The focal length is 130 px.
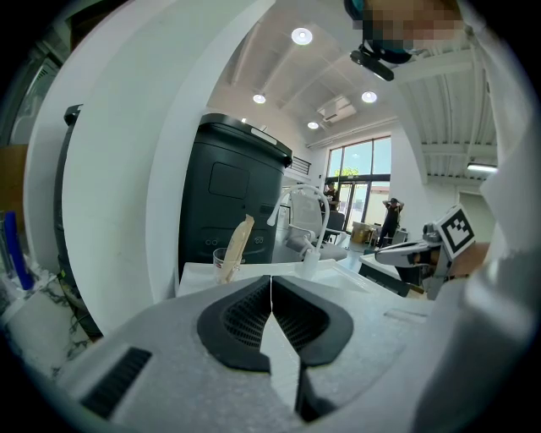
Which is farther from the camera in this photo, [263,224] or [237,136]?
[263,224]

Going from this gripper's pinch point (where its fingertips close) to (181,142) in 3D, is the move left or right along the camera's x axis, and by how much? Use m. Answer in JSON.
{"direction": "left", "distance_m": 0.214}

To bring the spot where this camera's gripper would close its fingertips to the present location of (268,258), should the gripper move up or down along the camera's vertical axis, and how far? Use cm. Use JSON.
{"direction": "down", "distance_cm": 20.5}

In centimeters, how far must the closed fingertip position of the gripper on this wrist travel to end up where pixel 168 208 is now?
28.7

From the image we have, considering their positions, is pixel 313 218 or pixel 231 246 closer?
pixel 231 246

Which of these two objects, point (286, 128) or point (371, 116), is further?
point (286, 128)

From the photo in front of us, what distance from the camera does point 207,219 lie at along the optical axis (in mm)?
465

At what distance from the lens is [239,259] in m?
0.343

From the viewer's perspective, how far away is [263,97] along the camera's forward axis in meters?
4.123

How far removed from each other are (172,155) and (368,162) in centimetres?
662.0

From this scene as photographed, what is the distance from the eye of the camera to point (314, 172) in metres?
6.831

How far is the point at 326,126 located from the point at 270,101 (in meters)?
2.984

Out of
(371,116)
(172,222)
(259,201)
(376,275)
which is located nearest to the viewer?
(172,222)

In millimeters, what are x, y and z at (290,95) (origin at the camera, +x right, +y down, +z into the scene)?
(837, -4882, 4121)

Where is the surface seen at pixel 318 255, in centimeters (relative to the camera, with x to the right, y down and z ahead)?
(18.9, 16.8, 47.1)

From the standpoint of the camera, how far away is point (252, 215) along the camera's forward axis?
0.583 metres

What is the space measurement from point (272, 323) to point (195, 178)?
1.667 ft

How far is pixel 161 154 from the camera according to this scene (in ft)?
0.527

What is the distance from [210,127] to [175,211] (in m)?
0.328

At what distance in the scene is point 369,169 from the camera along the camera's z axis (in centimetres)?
453.9

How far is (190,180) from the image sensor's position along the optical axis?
41.4 cm

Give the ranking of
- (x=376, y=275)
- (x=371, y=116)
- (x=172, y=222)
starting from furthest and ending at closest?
1. (x=371, y=116)
2. (x=376, y=275)
3. (x=172, y=222)

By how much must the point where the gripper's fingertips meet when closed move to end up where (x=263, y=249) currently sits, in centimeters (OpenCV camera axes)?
(-4.4, 14.2, 55.4)

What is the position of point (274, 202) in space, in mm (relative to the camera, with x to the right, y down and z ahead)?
(22, -56, 662)

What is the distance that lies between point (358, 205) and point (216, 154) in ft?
20.412

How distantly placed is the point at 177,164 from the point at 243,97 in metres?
6.223

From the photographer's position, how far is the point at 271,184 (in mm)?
631
